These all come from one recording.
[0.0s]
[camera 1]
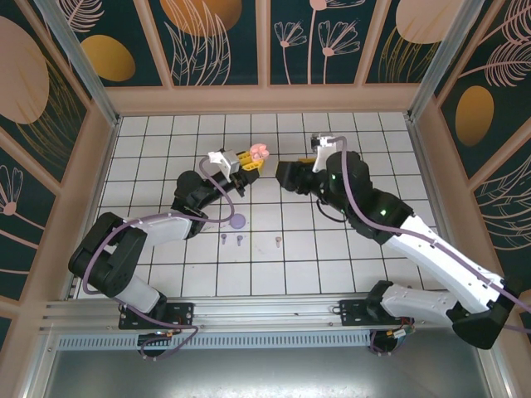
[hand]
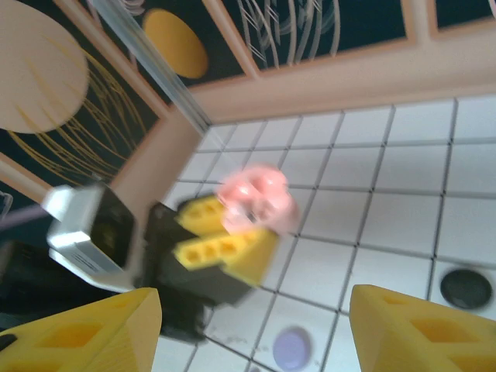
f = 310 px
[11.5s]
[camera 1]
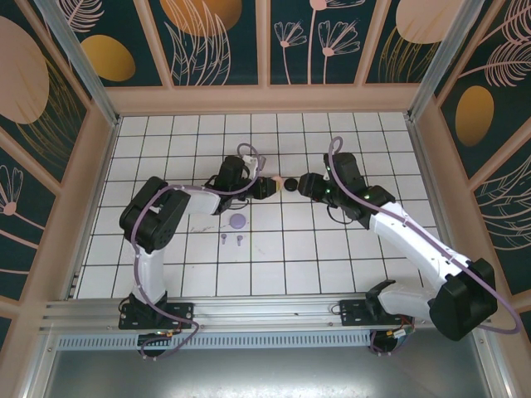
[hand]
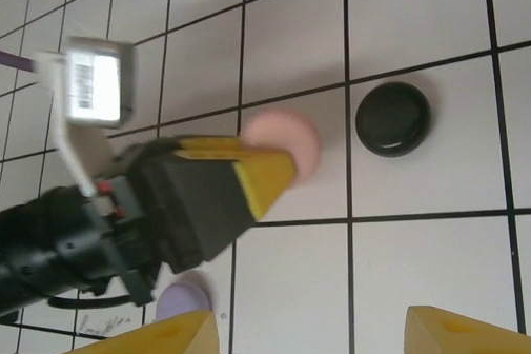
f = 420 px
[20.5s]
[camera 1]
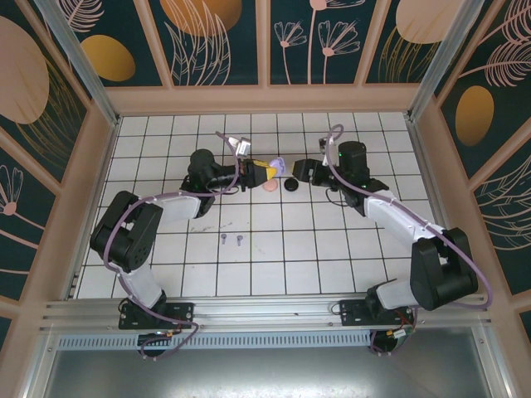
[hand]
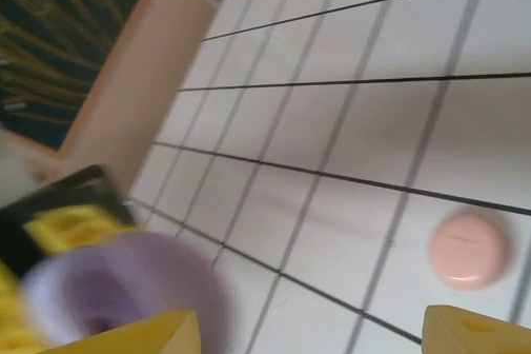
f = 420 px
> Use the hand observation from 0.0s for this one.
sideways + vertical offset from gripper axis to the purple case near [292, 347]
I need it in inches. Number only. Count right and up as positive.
[+2.2, -11.5]
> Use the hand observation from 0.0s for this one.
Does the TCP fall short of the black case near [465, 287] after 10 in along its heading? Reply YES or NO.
NO.
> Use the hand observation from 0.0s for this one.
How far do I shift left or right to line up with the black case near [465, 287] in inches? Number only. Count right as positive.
+9.5
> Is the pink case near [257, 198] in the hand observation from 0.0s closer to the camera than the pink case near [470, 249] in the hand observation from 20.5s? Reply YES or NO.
YES.
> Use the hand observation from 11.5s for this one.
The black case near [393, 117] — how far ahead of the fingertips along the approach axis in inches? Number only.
7.2
